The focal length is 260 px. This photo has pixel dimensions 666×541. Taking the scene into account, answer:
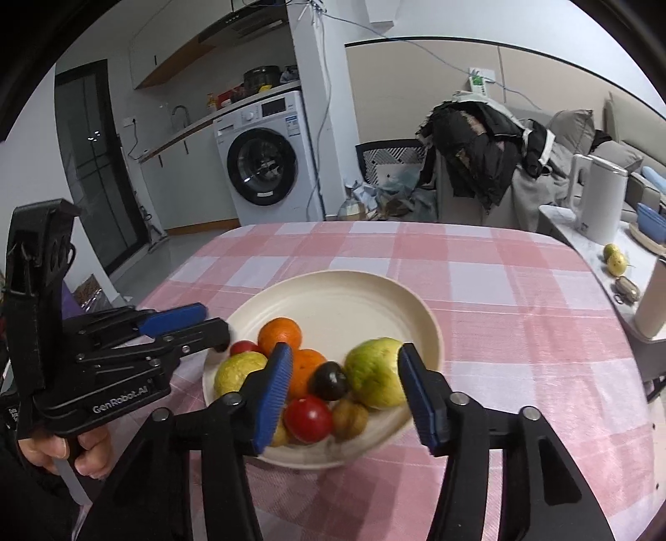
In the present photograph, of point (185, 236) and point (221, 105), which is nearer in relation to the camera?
point (221, 105)

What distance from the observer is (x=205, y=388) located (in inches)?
6.79

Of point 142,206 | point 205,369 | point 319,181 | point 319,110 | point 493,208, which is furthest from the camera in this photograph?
point 142,206

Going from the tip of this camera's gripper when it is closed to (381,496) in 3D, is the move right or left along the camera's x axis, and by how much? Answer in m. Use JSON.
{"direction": "right", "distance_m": 0.023}

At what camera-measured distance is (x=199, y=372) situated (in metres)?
0.218

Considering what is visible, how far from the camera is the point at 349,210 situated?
1.469 metres

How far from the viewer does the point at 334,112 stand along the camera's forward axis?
1.325 meters

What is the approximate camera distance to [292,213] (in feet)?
5.494

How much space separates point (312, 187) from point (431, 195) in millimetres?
737

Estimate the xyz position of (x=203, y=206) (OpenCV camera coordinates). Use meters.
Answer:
(-1.268, -0.717, 1.963)

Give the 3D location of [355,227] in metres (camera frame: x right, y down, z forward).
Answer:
(0.019, -0.097, 0.417)

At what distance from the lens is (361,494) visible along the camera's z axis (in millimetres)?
121

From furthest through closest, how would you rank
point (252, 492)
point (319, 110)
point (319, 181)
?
point (319, 181)
point (319, 110)
point (252, 492)

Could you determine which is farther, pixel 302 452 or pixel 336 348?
pixel 336 348

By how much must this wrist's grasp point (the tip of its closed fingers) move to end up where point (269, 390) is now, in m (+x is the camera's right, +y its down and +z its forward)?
(-0.028, 0.001, -0.045)

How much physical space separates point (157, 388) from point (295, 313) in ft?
0.528

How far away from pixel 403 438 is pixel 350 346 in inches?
3.72

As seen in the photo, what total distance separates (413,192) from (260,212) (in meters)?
1.070

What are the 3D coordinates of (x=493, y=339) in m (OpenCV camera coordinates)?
(0.136, 0.048, 0.200)

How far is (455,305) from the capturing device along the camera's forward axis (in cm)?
24.2

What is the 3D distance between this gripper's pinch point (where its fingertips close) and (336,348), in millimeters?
93

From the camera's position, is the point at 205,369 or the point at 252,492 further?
the point at 205,369

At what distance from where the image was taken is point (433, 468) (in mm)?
127

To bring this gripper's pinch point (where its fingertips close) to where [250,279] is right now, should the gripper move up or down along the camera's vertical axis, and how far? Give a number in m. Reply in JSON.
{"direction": "up", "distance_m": 0.046}

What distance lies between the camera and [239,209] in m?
1.745

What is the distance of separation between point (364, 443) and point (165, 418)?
0.417 ft

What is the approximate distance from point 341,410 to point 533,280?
26.8 cm
